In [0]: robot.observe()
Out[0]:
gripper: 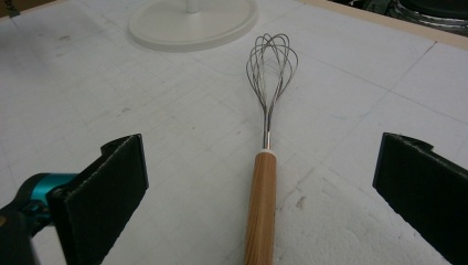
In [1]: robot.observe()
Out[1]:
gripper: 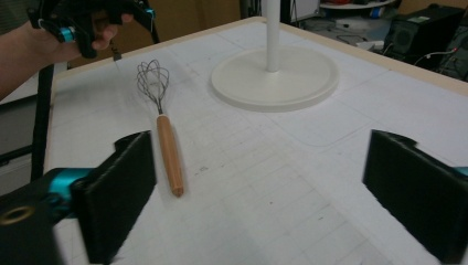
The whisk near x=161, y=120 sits 31 centimeters from the camera.
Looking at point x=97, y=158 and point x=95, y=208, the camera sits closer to point x=95, y=208.
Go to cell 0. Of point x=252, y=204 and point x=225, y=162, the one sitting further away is point x=225, y=162.
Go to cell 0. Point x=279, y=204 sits 17 centimeters from the camera.
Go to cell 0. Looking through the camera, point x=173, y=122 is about 24 centimeters away.
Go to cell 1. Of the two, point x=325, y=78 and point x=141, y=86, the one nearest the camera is point x=325, y=78.
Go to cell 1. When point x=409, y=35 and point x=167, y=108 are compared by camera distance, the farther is point x=409, y=35.
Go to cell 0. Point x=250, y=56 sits 30 centimeters from the camera.
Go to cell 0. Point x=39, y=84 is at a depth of 30 centimeters.
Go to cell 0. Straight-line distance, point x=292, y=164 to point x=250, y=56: 17 centimeters.
